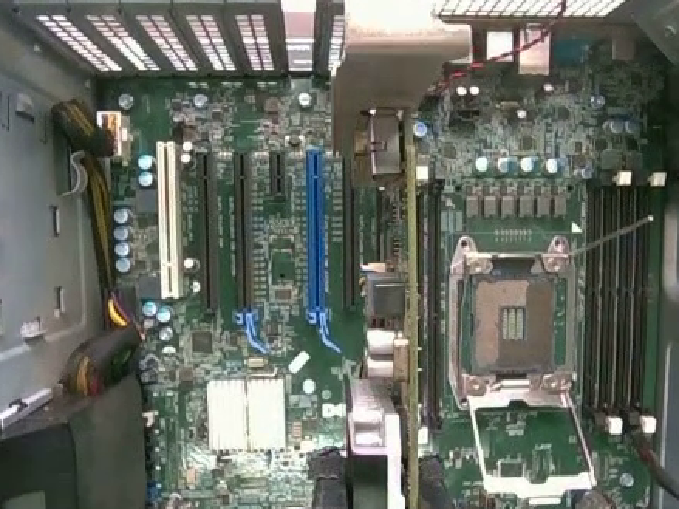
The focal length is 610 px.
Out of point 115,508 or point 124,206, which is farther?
point 124,206

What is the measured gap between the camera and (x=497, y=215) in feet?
1.168

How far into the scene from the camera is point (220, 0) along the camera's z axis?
0.794ft

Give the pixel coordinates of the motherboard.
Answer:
[235,285]

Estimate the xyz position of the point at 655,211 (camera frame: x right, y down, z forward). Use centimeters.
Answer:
(18.7, -2.6, 36.0)

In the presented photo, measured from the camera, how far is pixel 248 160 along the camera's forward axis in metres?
0.343

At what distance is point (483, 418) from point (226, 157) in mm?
215

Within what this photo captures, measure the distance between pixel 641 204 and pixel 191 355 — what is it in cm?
27.7

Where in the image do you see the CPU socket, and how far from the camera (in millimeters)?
(509,317), 357 millimeters

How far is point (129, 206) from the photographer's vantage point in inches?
13.64

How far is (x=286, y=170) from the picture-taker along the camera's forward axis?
0.350m

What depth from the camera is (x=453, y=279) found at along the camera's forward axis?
355 millimetres

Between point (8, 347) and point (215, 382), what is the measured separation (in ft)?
0.425

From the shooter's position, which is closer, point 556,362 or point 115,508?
point 115,508

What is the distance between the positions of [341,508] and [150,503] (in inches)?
10.61

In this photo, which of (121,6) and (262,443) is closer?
(121,6)

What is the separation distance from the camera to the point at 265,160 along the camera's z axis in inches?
13.77

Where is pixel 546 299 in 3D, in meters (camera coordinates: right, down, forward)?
(0.122, 0.027, 0.357)

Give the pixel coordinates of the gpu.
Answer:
(382,300)

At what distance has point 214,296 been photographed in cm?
34.5
